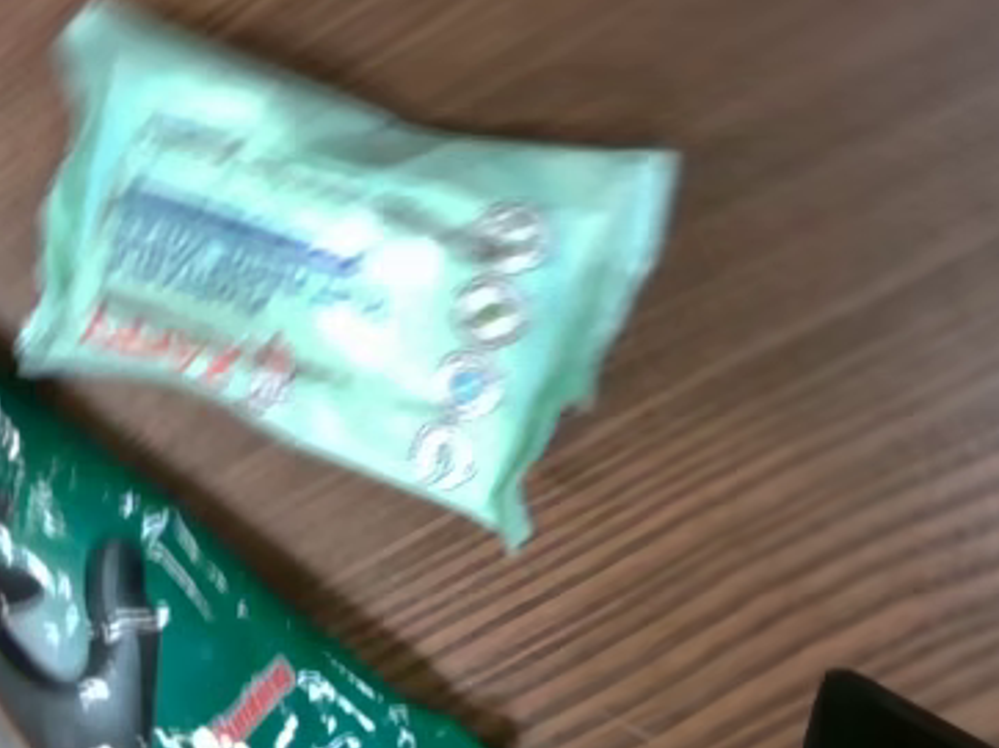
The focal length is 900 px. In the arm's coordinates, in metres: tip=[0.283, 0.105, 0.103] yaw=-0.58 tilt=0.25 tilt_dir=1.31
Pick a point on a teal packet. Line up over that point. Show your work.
Teal packet: pixel (332, 263)
Spot straight below the gripper: (411, 468)
Offset right in the picture ≈ -0.015 m
Offset up in the picture ≈ 0.041 m
Picture right, in the arm's axes = (cos(yaw), sin(yaw)) = (cos(-0.58), sin(-0.58)) = (0.836, -0.548)
Picture up, in the arm's axes = (-sin(yaw), cos(yaw)) = (0.548, 0.836)
Move = offset right * picture right + offset up * picture up = -0.015 * (0.836, -0.548) + 0.041 * (0.548, 0.836) = (0.010, 0.042) m
New position = tip + move = (0.283, 0.105) + (0.010, 0.042) = (0.293, 0.147) m
Length of the move = sqrt(0.010^2 + 0.042^2) = 0.043 m
Lined up to begin with (within 0.02 m)? 0.043 >= 0.02, so no
